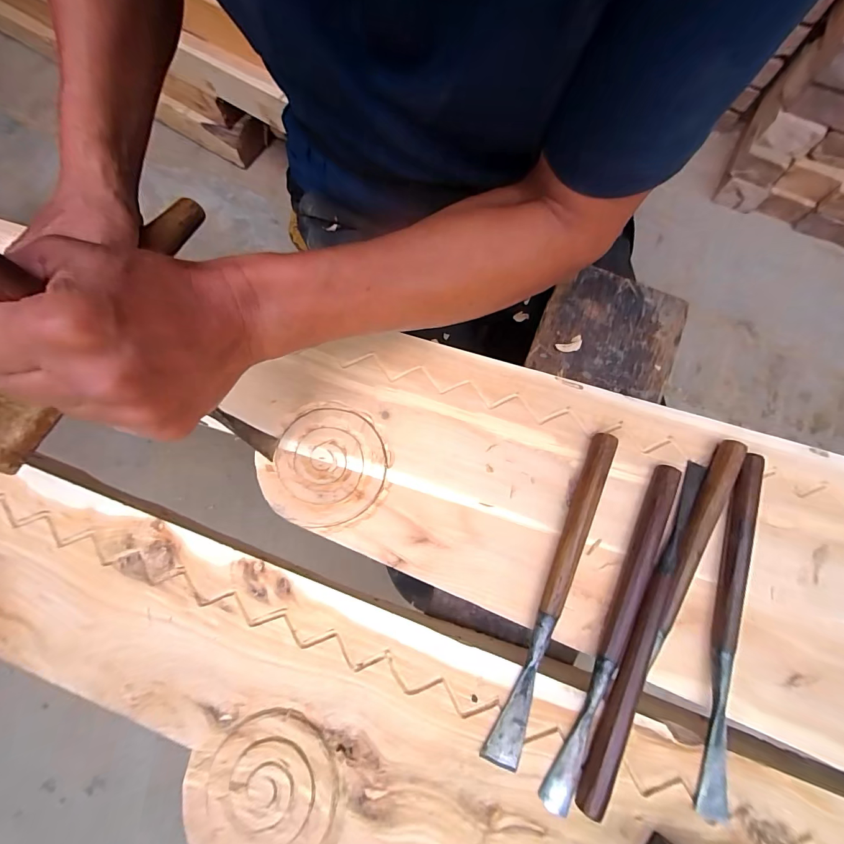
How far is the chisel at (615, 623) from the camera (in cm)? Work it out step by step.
Opposite edges: (674, 467), (550, 813)
Actual span ~ 27.4 cm
Span in the image = sqrt((674 - 550)**2 + (813 - 467)**2) = 368 px
Focal length ~ 380 px
Distance from the camera = focal length * actual span / span in the image = 380 * 27.4 / 368 = 28.3 cm
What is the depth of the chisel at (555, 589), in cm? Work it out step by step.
Opposite edges: (606, 432), (497, 765)
Actual span ~ 26.6 cm
Span in the image = sqrt((606 - 497)**2 + (765 - 432)**2) = 350 px
Distance from the camera = focal length * actual span / span in the image = 380 * 26.6 / 350 = 28.9 cm
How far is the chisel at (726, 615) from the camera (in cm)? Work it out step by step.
Opposite edges: (747, 455), (709, 823)
Actual span ~ 27.7 cm
Span in the image = sqrt((747 - 709)**2 + (823 - 455)**2) = 370 px
Distance from the camera = focal length * actual span / span in the image = 380 * 27.7 / 370 = 28.4 cm
